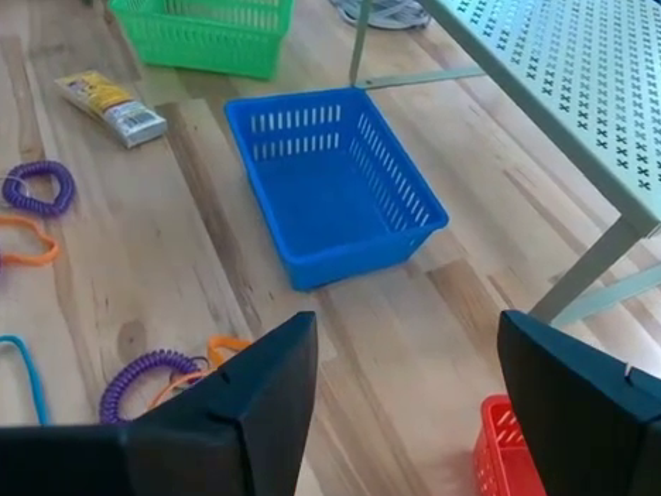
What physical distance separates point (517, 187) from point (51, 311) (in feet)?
1.222

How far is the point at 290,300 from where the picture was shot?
1.028 ft

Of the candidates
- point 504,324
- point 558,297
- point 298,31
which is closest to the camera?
point 504,324

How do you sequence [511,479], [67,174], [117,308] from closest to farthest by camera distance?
1. [511,479]
2. [117,308]
3. [67,174]

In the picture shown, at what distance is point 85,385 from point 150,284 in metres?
0.071

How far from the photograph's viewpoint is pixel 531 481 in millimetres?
253

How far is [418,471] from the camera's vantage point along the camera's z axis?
0.834 feet

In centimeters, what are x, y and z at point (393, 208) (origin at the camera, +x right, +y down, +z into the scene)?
(4.9, -3.0, 35.0)

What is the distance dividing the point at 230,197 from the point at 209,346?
12.7 centimetres

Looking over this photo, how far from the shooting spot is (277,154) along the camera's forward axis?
387 mm

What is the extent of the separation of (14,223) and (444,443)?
0.316 metres

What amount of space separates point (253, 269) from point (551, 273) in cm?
23.1

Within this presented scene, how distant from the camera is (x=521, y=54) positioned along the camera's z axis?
28.1 centimetres

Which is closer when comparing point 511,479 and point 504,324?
point 504,324

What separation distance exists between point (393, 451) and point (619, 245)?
16.8cm

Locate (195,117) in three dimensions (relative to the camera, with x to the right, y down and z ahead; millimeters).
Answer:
(-118, -115, 417)

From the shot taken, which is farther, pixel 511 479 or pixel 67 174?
pixel 67 174

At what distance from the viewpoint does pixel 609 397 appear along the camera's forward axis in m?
0.062

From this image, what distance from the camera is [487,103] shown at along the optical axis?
484 mm

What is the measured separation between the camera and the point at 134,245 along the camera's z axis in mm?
329

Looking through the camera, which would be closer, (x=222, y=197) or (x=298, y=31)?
(x=222, y=197)

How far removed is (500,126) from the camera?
46.2 centimetres

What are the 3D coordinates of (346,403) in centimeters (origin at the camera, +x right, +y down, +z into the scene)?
(1.0, 9.3, 27.4)
